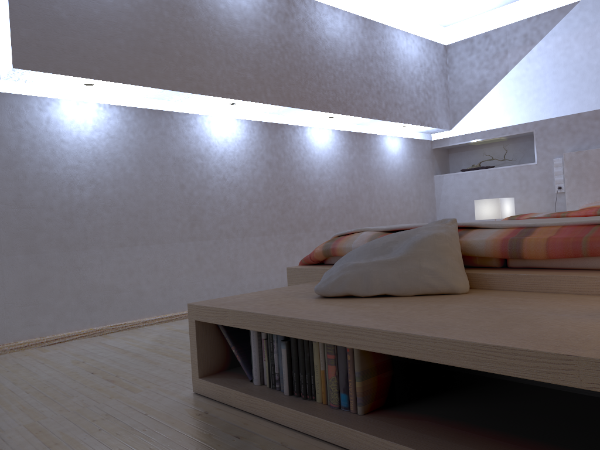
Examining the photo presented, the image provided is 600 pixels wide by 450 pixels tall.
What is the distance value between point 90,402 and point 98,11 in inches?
80.1

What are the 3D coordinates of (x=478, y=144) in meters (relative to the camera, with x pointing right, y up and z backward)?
(1.75, 0.79, -5.10)

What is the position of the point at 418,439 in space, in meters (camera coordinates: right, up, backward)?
(0.26, -0.48, -1.16)

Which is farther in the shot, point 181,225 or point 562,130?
point 562,130

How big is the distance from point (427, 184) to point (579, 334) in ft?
14.0

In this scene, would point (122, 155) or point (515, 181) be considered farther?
point (515, 181)

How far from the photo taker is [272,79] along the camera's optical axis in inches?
140

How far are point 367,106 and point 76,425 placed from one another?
3337mm

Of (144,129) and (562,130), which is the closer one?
(144,129)

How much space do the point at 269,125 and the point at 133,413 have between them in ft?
8.47

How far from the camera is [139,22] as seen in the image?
2.91m

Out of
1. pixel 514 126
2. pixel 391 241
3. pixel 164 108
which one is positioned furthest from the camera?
pixel 514 126

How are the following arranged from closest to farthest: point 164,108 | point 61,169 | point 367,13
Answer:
point 61,169 → point 164,108 → point 367,13

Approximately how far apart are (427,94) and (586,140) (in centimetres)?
140

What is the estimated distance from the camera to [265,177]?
377 cm

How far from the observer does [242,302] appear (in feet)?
5.61

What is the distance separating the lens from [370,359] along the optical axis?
1.35 metres

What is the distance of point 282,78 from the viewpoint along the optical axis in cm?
361

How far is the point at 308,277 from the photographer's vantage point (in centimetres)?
226

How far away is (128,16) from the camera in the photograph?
9.39 ft

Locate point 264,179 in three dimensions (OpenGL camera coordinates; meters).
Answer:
(-0.26, 0.33, -3.76)

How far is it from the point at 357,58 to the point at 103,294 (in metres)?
2.64

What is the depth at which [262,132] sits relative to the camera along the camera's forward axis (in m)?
3.76
